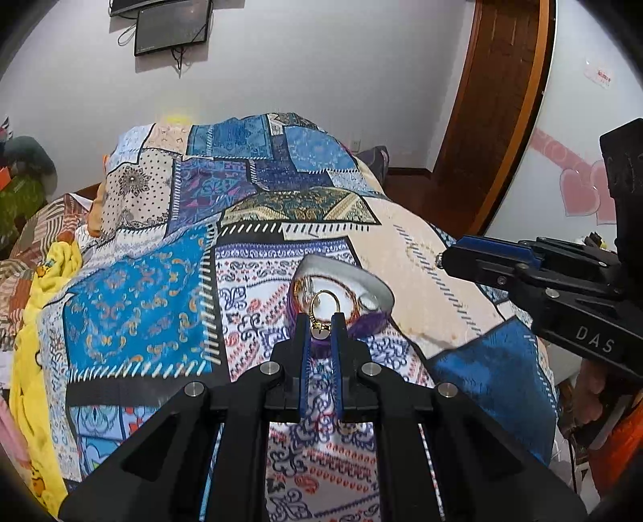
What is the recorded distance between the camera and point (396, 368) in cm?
19.1

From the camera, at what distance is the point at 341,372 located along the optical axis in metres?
0.08

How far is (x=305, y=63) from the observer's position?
110.6 centimetres

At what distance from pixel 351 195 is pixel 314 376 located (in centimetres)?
31.3

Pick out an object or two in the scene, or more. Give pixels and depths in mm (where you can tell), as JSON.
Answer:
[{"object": "heart-shaped purple tin", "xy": [372, 317], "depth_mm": 206}, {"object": "gold hoop earring", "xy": [324, 310]}, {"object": "patchwork bedspread", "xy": [137, 289], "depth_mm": 213}]

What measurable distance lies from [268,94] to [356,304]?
1.42 metres

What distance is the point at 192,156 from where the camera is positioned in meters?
0.53

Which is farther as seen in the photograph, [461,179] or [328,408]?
[461,179]

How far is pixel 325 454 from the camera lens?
0.445ft

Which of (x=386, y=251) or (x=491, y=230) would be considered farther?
(x=491, y=230)

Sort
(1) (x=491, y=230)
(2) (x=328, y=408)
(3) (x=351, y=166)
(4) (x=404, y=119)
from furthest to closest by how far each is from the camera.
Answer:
(4) (x=404, y=119), (1) (x=491, y=230), (3) (x=351, y=166), (2) (x=328, y=408)

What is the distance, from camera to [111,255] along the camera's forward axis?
1.127 ft

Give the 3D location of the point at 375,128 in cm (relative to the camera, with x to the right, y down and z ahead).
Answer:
(39.7, -96.5, 162.5)

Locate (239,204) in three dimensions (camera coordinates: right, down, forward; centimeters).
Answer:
(-13.1, -8.5, 37.2)

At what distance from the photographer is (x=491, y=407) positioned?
0.14 m

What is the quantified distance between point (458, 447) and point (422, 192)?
2.12 metres

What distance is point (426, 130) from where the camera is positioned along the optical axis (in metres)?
1.78

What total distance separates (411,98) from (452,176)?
28.81 inches
